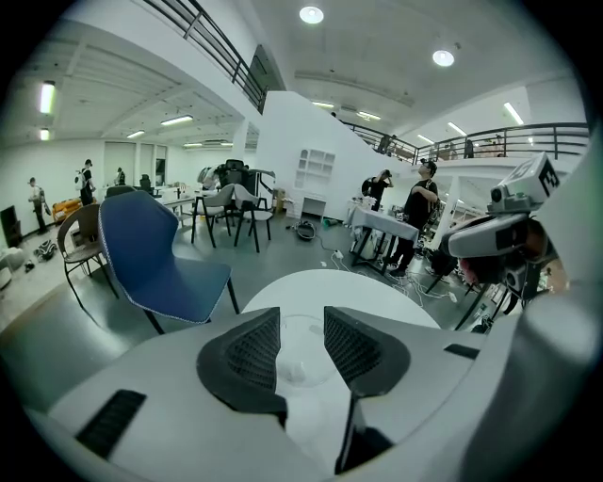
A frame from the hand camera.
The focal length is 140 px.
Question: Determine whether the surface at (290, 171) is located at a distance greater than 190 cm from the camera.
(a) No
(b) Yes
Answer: b

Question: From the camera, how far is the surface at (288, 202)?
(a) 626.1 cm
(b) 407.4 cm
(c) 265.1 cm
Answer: b

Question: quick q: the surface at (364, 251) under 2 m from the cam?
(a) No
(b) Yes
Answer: a

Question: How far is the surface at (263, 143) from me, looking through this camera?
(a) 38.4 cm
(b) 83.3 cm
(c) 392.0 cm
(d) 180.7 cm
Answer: c

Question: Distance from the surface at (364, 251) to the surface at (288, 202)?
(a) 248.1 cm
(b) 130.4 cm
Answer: a

